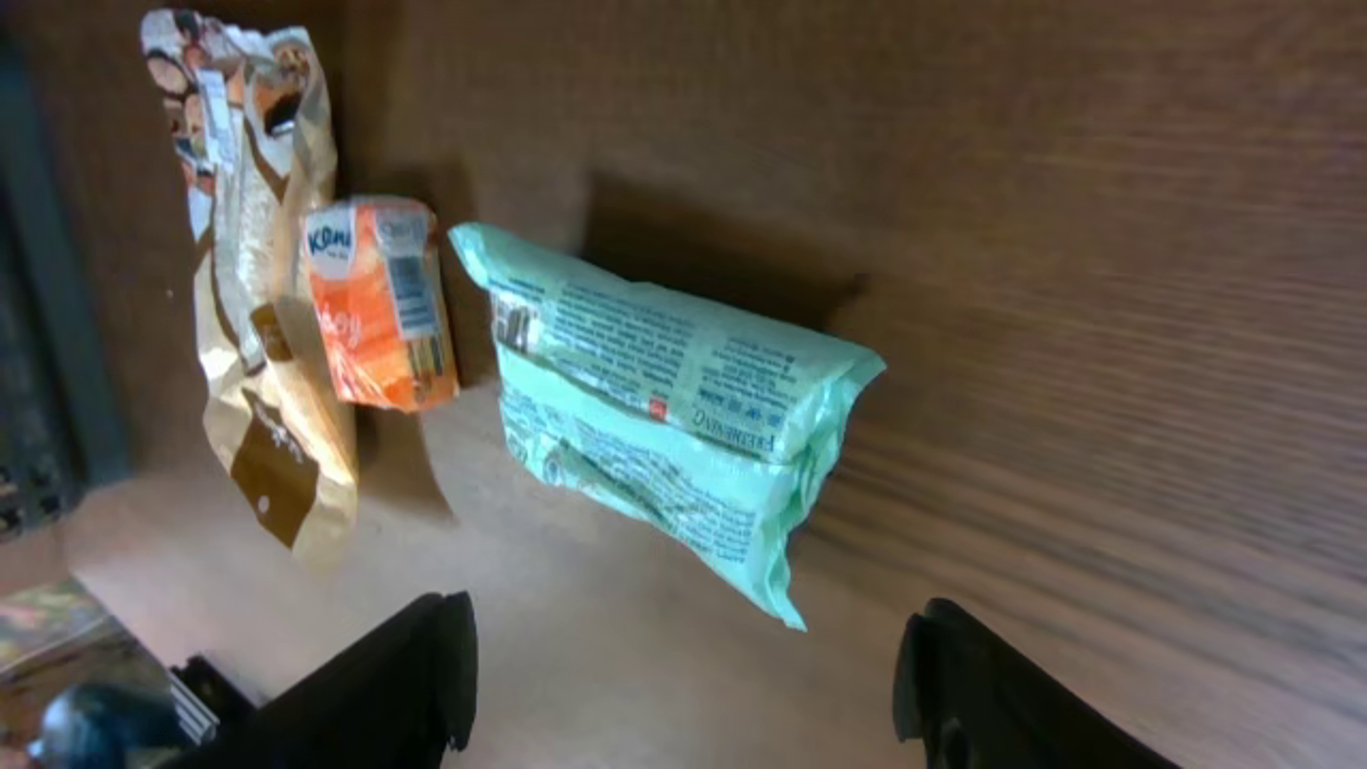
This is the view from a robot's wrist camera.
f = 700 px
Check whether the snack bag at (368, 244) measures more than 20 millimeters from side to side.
yes
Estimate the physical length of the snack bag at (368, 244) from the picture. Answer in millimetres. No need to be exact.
73 millimeters
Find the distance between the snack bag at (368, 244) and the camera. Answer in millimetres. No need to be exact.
238 millimeters
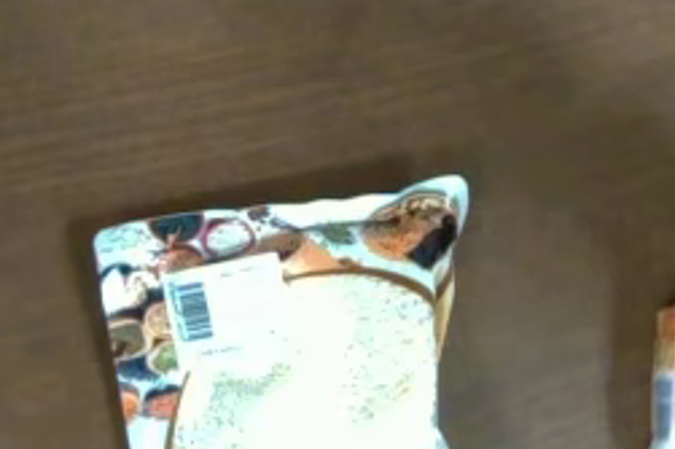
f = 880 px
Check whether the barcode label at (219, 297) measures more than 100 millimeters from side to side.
no
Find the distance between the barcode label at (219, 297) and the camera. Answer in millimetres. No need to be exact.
358 millimeters
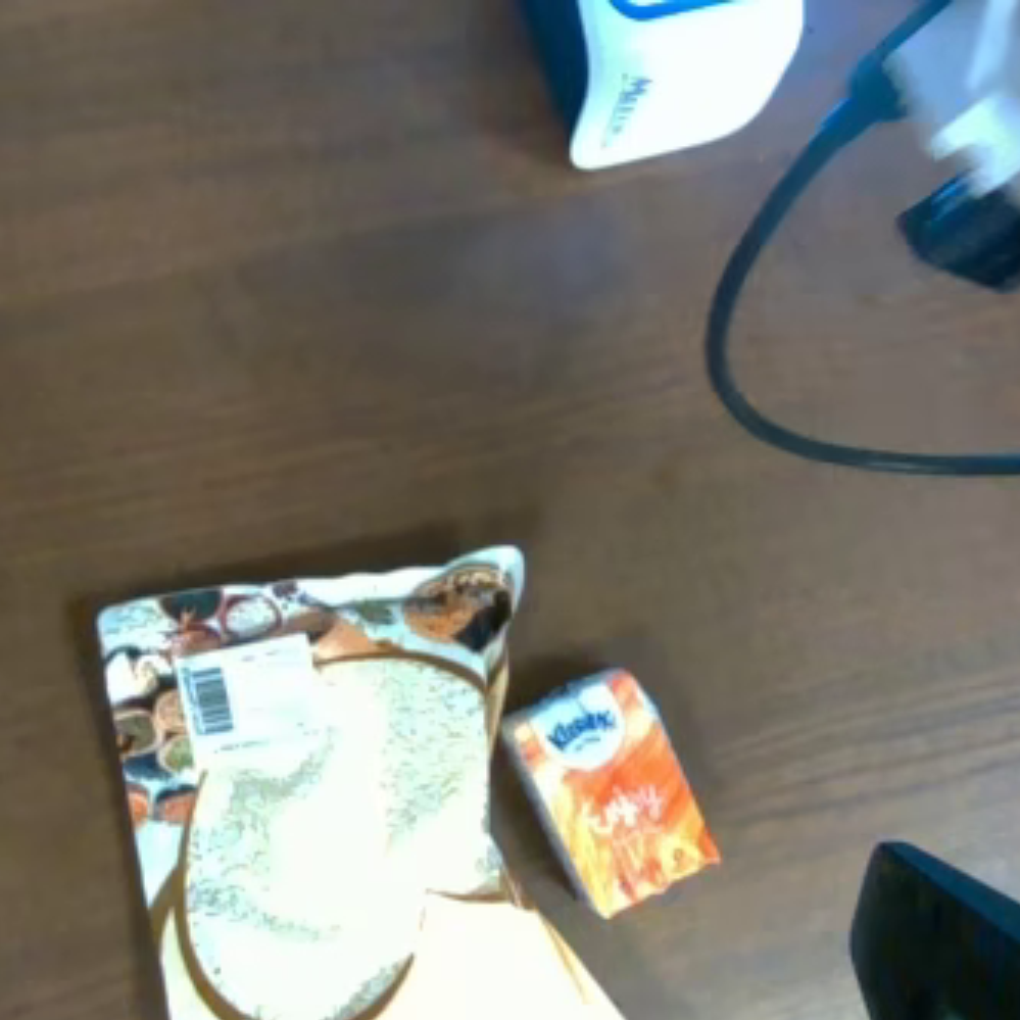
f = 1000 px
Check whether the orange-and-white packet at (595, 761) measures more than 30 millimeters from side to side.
yes
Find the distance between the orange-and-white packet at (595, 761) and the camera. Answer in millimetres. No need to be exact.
349 millimeters
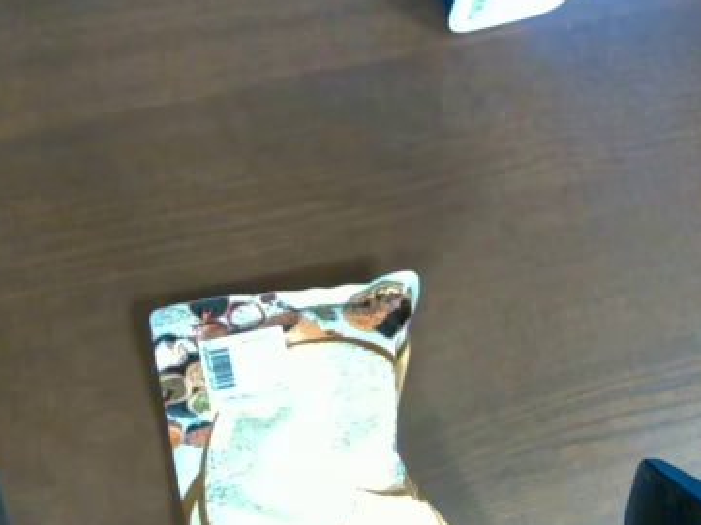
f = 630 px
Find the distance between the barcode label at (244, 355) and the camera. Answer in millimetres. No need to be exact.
358 millimeters
